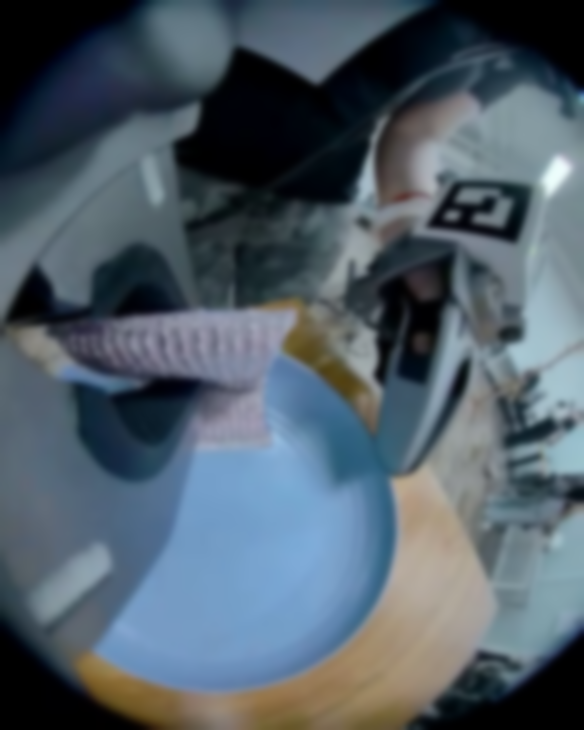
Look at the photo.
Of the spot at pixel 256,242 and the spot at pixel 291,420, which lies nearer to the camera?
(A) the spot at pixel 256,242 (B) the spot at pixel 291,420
B
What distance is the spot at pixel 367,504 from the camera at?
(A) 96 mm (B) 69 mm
A
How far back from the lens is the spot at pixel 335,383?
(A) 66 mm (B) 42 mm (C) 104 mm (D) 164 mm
D
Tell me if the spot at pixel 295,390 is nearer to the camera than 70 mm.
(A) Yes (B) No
B
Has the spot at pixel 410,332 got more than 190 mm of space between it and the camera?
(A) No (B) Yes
A
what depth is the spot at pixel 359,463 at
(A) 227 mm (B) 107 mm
B
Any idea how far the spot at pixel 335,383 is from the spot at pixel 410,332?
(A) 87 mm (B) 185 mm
A
